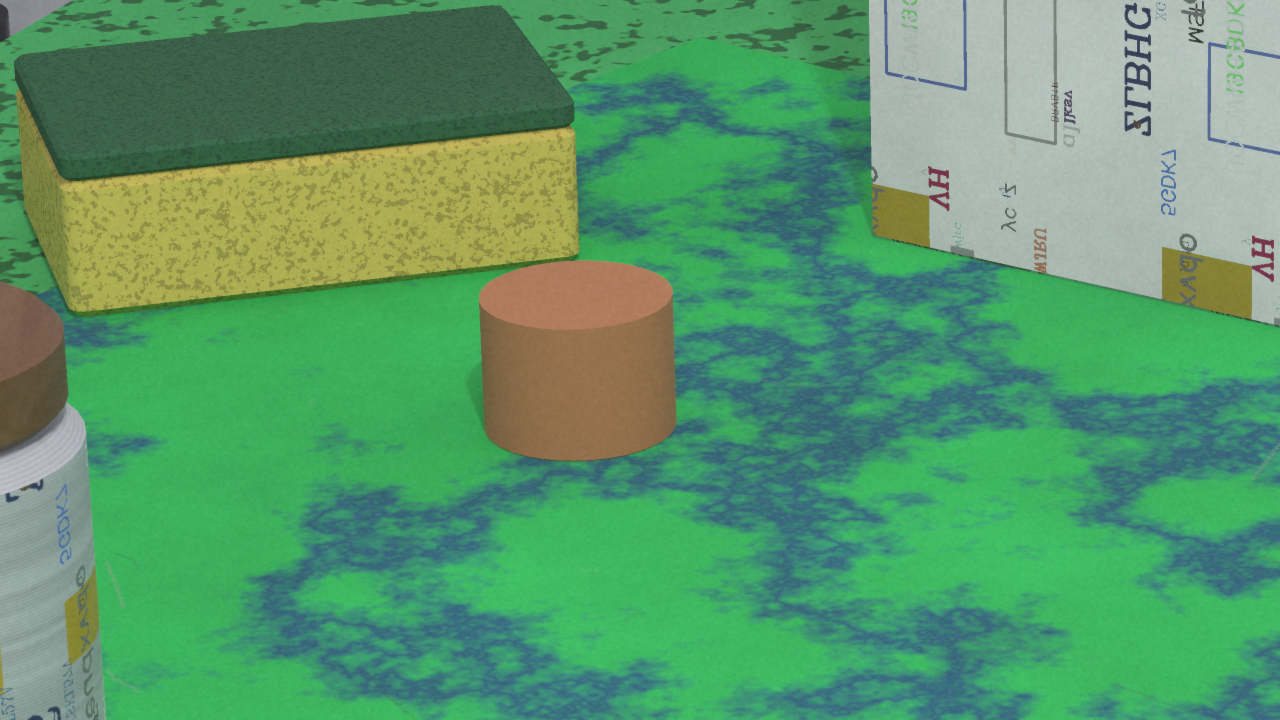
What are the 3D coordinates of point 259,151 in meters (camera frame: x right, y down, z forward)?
(-0.080, -0.044, 1.203)

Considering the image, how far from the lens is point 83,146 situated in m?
1.199

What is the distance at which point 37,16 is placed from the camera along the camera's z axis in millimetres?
2940

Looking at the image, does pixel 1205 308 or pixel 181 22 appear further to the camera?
pixel 181 22

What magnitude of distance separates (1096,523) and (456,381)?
14.9cm

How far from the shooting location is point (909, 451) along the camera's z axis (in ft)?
3.694

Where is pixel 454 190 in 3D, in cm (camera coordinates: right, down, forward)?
(-3.9, -3.6, 121.7)

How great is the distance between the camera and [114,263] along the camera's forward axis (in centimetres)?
120.4

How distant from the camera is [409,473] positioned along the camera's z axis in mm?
1123

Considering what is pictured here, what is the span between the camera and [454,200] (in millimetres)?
1217

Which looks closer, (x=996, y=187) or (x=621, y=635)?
(x=621, y=635)

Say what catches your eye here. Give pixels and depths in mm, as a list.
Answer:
- sponge [295,159]: 1207 mm

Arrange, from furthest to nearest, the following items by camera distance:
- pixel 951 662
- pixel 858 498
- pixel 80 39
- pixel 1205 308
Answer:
1. pixel 80 39
2. pixel 1205 308
3. pixel 858 498
4. pixel 951 662

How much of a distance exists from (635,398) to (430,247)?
0.109m

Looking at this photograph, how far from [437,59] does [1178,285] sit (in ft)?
0.564

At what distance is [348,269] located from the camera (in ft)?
3.993

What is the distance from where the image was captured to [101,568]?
42.68 inches

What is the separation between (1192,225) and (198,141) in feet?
0.683
